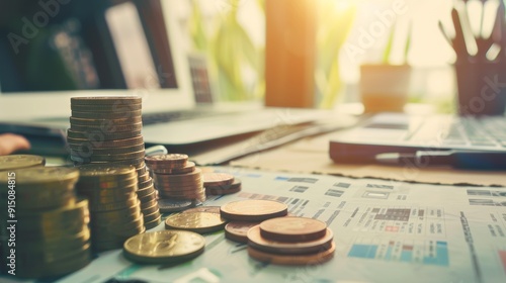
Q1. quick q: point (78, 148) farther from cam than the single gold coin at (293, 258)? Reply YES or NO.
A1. YES

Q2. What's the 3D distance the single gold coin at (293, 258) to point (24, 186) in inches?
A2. approx. 3 inches

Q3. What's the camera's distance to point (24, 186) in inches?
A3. approx. 8 inches

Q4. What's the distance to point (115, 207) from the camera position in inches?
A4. approx. 9 inches

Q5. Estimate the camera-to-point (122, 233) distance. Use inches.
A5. approx. 9 inches

